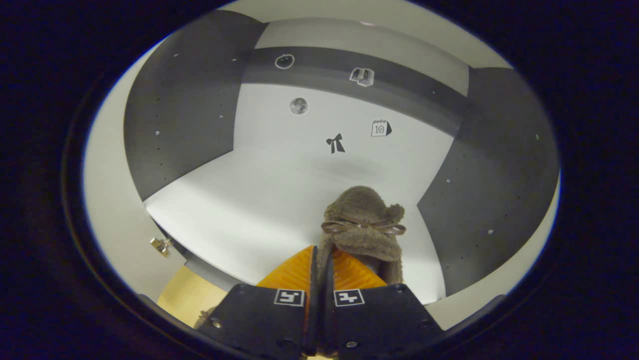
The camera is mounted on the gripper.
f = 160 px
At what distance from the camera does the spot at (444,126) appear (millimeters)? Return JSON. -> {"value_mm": 238}
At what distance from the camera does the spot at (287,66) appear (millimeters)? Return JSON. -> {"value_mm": 241}
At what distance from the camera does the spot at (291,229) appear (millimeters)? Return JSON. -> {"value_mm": 209}
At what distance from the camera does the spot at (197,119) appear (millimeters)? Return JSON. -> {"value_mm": 210}
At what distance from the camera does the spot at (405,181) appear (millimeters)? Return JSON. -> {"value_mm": 326}
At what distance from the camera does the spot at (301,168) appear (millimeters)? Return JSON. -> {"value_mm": 367}
